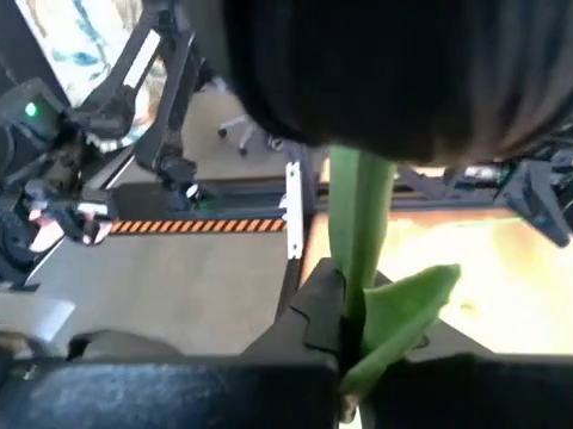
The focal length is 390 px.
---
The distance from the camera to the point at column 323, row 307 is 74 millimeters.
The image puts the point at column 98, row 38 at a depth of 2602 millimeters.
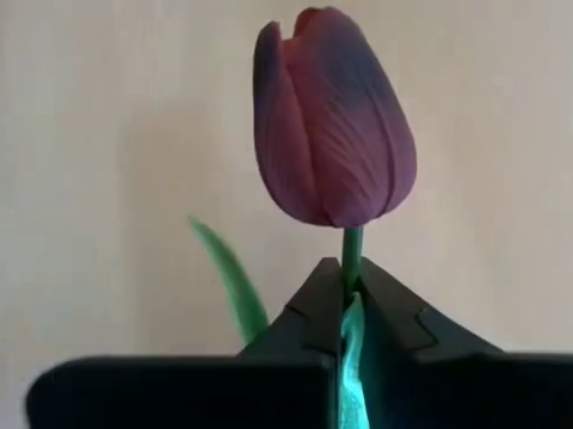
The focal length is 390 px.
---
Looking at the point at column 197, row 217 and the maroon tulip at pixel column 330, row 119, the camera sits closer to the maroon tulip at pixel column 330, row 119.
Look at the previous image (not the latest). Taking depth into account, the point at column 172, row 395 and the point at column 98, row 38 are 3086 millimeters apart.
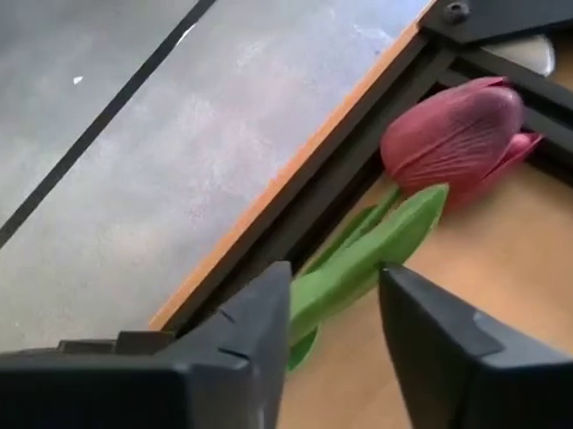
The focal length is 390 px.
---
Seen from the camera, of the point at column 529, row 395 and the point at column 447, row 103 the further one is the point at column 447, row 103.
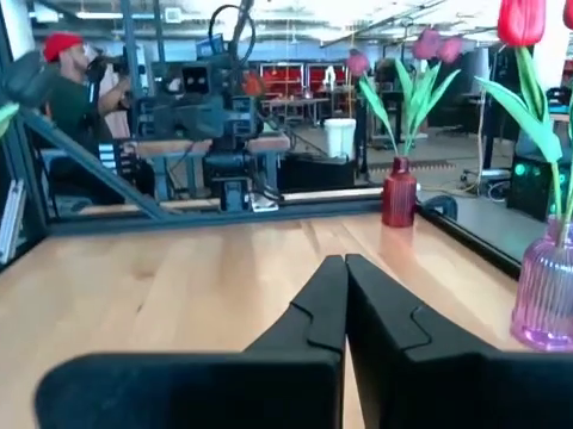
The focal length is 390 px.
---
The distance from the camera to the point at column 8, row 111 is 298 millimeters.
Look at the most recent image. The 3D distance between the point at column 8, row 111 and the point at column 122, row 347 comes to 244 millimeters.
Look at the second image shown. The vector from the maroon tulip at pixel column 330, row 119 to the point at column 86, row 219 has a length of 131 millimeters.
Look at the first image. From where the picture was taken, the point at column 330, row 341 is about 62 millimeters away.
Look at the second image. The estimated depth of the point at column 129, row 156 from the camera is 175 millimeters.
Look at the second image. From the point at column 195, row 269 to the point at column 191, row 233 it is 15 millimeters.
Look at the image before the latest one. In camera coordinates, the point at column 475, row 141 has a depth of 131 millimeters.
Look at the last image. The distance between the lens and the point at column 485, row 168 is 4059 millimeters.
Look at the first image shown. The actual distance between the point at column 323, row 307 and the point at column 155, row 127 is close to 663 millimeters.
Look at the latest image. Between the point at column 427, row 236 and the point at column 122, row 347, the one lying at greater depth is the point at column 427, row 236.
